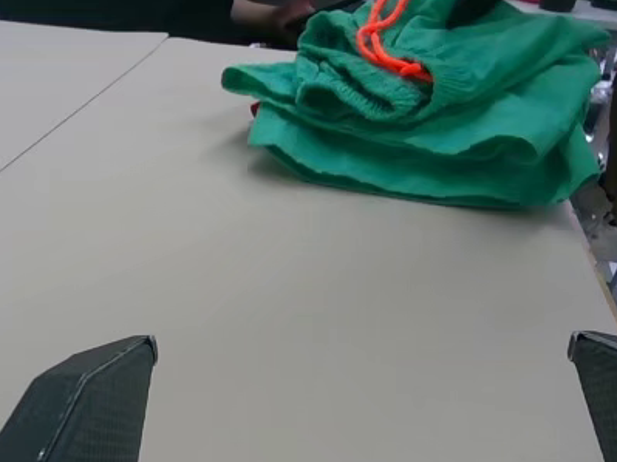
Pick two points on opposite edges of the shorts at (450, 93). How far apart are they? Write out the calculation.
Real size ≈ 25.5 cm
Edge pixels: (223, 72), (588, 107)
Size in pixels = √((588 - 223)² + (107 - 72)²) = 367 px
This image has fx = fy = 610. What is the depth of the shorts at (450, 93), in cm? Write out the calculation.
Depth = focal length × real size / size in pixels = 610 × 25.5 / 367 = 42.4 cm
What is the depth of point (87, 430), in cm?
7.1
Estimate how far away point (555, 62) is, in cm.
43.1
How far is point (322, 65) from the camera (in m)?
0.426
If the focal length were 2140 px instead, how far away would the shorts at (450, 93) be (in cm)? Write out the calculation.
Depth = focal length × real size / size in pixels = 2140 × 25.5 / 367 = 148.7 cm
